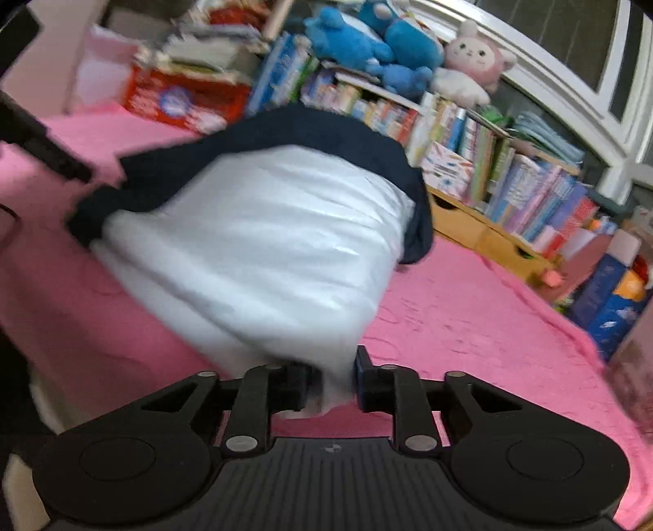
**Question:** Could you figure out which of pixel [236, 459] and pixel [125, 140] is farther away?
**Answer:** pixel [125, 140]

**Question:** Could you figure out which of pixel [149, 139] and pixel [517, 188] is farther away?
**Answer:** pixel [517, 188]

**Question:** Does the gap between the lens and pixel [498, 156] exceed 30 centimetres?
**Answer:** yep

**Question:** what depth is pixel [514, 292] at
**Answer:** about 53.5 centimetres

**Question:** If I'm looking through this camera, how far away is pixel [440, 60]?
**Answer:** about 53.3 centimetres

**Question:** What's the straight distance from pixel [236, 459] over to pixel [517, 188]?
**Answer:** about 74.5 centimetres

